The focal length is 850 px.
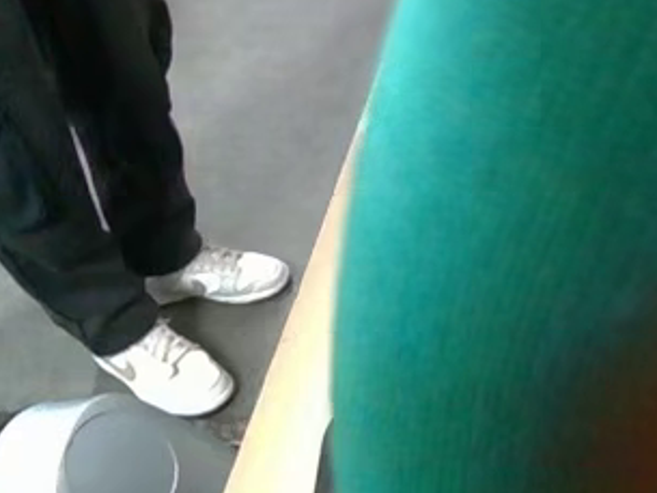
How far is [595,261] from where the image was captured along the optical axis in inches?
1.94

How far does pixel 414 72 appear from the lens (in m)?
0.051

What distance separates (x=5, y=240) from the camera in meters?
1.073

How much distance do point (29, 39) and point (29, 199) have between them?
18.5 cm

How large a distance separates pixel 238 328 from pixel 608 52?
1.275 meters

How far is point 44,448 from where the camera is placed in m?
0.377

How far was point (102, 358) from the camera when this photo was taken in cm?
120.6

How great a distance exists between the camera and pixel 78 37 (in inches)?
40.32

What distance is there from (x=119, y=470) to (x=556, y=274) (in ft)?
1.222

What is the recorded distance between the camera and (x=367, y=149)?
55 mm

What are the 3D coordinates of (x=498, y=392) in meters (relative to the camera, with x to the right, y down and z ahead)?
(0.011, 0.009, 0.053)

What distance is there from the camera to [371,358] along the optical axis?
5.7cm

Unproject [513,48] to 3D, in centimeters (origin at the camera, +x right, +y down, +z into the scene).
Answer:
(1.0, -1.1, 4.7)

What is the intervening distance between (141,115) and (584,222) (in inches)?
43.88

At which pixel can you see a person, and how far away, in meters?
(39,78), 0.994 meters
